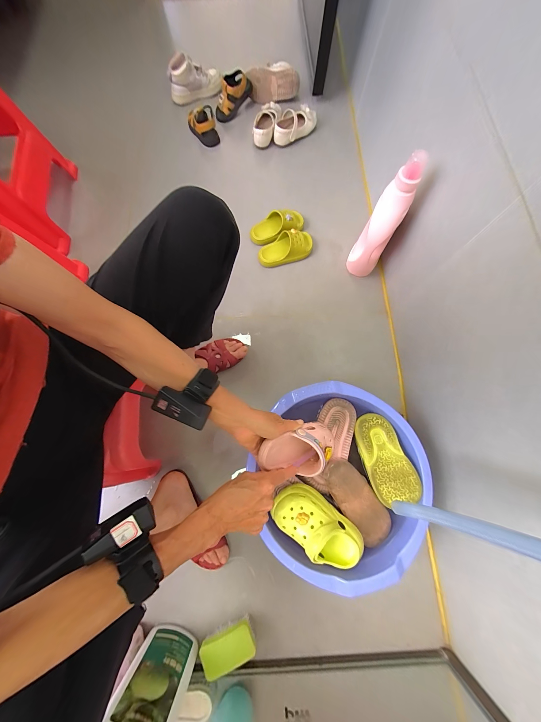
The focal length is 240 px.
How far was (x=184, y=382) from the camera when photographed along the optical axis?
0.336 m

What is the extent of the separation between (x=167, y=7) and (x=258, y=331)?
170.4cm

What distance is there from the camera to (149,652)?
0.463m

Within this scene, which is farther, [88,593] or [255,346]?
[255,346]

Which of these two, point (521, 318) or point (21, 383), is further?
point (521, 318)

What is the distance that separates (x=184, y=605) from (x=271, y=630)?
0.653 ft

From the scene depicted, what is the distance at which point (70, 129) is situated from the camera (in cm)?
126.5

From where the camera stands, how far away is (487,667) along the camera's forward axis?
0.435m

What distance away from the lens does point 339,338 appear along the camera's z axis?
2.307 ft

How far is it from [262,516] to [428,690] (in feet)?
2.320

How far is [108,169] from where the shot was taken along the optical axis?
1350 mm

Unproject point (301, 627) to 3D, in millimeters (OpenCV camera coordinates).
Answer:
(67, 584, 530)

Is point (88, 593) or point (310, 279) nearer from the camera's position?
point (88, 593)

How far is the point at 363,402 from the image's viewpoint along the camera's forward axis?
0.508 m

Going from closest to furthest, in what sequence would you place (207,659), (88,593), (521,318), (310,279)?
(88,593)
(521,318)
(207,659)
(310,279)

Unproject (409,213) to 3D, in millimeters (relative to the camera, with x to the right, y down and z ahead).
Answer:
(346, -366, 601)

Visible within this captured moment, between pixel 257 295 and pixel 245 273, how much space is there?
81 mm

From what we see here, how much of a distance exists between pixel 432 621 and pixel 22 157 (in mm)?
1623

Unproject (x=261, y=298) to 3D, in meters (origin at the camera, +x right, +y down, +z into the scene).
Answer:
(-0.028, -0.187, 0.729)

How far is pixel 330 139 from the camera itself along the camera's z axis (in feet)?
2.998

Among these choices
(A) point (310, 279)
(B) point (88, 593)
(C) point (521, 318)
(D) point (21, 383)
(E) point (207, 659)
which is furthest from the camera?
(A) point (310, 279)

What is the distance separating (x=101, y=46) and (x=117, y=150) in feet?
1.205

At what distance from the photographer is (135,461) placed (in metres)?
0.529
